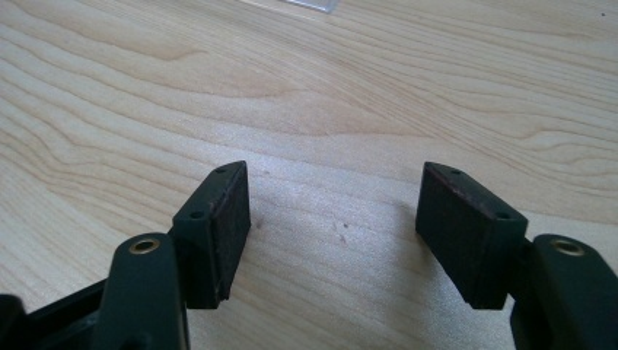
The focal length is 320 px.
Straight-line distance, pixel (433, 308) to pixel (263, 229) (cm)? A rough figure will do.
6 cm.
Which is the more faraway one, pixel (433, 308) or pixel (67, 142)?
Pixel (67, 142).
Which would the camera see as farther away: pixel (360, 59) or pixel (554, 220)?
Pixel (360, 59).
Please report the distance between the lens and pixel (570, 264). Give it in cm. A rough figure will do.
6 cm.
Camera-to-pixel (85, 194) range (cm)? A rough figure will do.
11 cm.
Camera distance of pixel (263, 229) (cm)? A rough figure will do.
11 cm.
